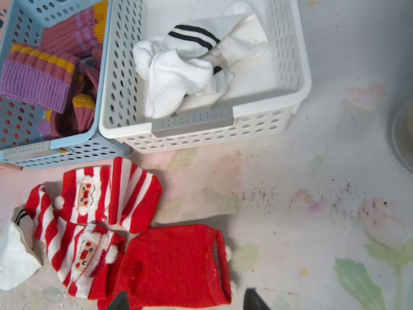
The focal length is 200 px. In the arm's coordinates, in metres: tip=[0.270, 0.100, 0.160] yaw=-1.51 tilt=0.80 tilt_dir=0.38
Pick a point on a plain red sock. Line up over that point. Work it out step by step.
Plain red sock: at (171, 263)
Spot straight below the gripper: (221, 269)
Error right in the picture: about -0.059 m
Error up in the picture: about 0.004 m
Picture right, in the arm's axes = (cos(yaw), sin(yaw)) = (cos(-1.51), sin(-1.51)) = (0.061, -0.998)
Picture up, in the arm's axes = (-sin(yaw), cos(yaw)) = (0.998, 0.061)
Move = error right * picture right + error up * picture up = -0.059 * (0.061, -0.998) + 0.004 * (0.998, 0.061) = (0.000, 0.059) m
Goal = tip + move = (0.270, 0.100) + (0.000, 0.059) = (0.270, 0.159) m
Length of the move = sqrt(0.000^2 + 0.059^2) = 0.059 m
Already lined up (within 0.02 m)? 0.059 >= 0.02, so no
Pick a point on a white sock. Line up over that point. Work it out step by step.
White sock: at (13, 258)
Spot straight below the gripper: (221, 269)
Error right in the picture: about -0.303 m
Error up in the picture: about 0.004 m
Picture right, in the arm's axes = (cos(yaw), sin(yaw)) = (cos(-1.51), sin(-1.51)) = (0.061, -0.998)
Picture up, in the arm's axes = (-sin(yaw), cos(yaw)) = (0.998, 0.061)
Move = error right * picture right + error up * picture up = -0.303 * (0.061, -0.998) + 0.004 * (0.998, 0.061) = (-0.014, 0.303) m
Goal = tip + move = (0.270, 0.100) + (-0.014, 0.303) = (0.256, 0.403) m
Length of the move = sqrt((-0.014)^2 + 0.303^2) = 0.303 m
Already lined up (within 0.02 m)? 0.303 >= 0.02, so no
